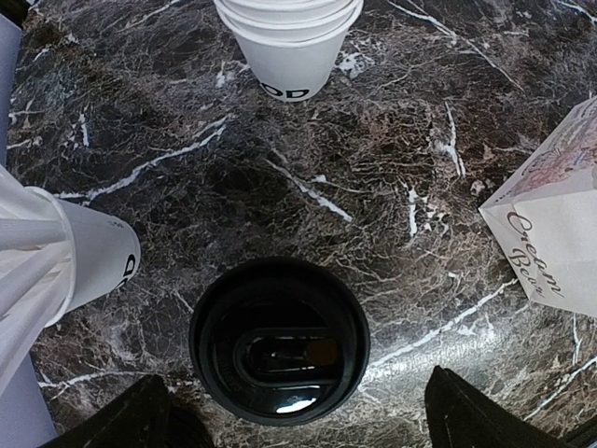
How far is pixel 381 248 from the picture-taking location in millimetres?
255

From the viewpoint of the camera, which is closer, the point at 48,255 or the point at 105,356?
the point at 48,255

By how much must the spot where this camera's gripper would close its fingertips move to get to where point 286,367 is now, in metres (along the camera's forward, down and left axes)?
(0.040, 0.009, 0.004)

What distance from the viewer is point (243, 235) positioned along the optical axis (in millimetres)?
259

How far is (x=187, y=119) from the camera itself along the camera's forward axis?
0.864 ft

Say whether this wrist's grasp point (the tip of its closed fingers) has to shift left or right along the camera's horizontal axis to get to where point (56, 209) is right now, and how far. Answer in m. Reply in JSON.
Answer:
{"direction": "left", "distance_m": 0.138}

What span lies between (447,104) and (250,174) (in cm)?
19.1

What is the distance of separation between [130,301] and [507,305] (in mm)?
352

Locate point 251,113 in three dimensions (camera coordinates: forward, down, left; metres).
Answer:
(0.262, -0.096, 0.034)

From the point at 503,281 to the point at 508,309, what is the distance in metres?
0.029

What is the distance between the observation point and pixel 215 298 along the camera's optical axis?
0.142m

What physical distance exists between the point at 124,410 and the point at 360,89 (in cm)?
27.7

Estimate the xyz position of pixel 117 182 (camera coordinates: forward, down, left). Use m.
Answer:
(0.263, -0.039, 0.159)

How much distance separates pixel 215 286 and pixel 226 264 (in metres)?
0.113

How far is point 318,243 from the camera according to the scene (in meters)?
0.257

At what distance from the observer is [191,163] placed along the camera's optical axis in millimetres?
262

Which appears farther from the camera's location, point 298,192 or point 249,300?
point 298,192

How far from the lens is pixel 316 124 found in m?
0.260

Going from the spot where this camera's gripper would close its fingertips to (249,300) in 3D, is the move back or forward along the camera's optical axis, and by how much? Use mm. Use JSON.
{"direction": "forward", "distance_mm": 45}

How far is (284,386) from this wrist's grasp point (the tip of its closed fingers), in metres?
0.045

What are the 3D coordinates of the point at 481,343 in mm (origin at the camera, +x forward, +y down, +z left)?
(249, 110, -179)

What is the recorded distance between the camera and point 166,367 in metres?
0.257

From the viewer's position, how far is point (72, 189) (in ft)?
0.869

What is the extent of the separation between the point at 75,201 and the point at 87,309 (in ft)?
0.348

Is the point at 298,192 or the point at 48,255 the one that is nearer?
the point at 48,255
